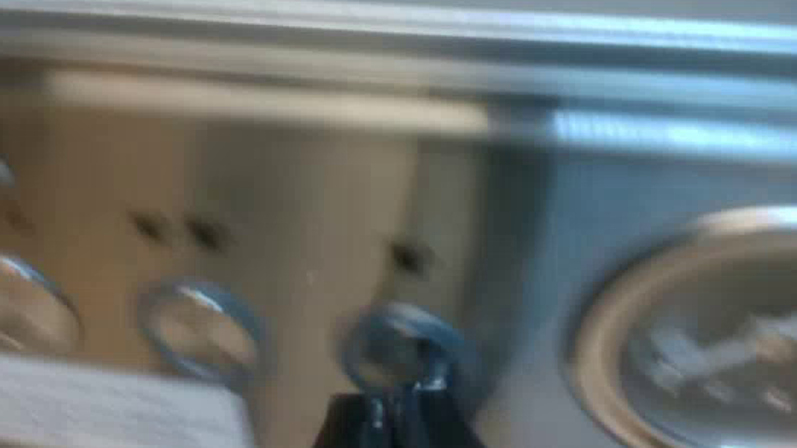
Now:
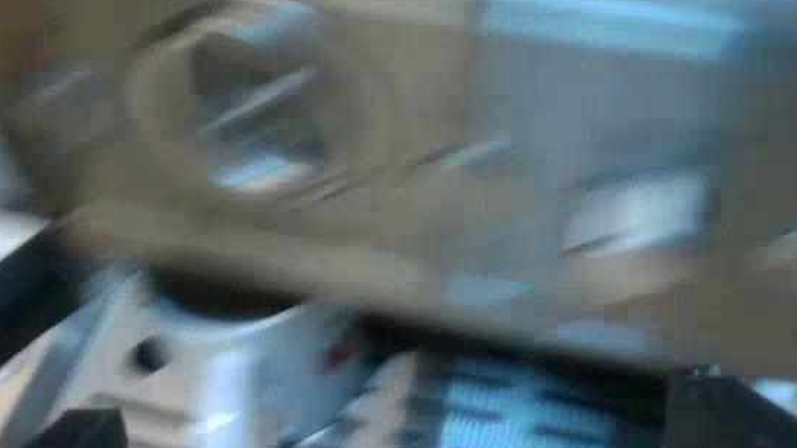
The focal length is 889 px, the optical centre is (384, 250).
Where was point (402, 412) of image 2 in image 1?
out of view
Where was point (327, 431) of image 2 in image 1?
out of view
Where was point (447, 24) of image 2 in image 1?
out of view
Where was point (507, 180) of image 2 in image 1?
out of view
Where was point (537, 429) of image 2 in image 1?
out of view
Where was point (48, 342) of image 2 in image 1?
out of view
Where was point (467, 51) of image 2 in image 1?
out of view
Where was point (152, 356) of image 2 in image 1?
out of view
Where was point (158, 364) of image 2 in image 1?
out of view
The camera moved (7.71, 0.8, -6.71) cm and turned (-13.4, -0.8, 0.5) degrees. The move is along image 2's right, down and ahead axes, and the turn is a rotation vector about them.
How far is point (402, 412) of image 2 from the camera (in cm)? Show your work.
Match in image 1: out of view, so can't triangulate
Estimated depth ≈ 38.5 cm
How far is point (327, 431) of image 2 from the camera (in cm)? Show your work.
Match in image 1: out of view, so can't triangulate
Estimated depth ≈ 38.2 cm
